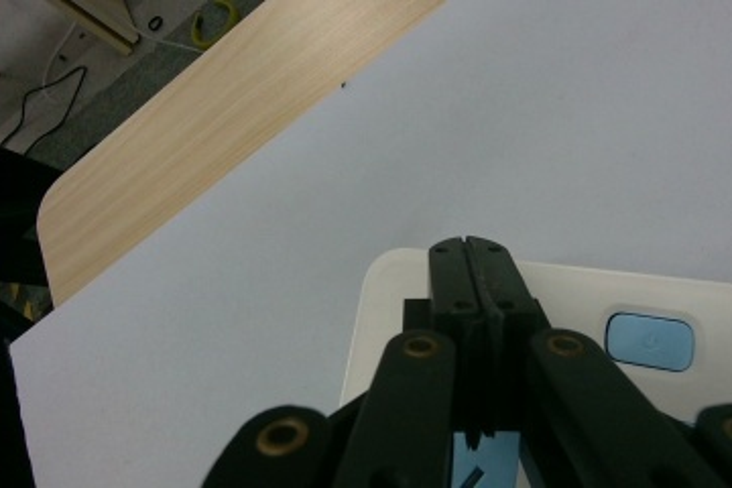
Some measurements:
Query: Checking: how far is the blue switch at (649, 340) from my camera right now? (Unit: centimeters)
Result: Looks like 9.9 centimeters.
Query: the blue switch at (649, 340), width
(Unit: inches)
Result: roughly 0.4 inches
